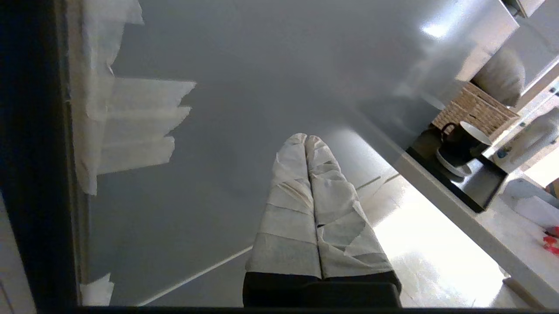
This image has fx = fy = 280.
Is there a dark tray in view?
Yes.
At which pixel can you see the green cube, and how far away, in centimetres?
Not in frame.
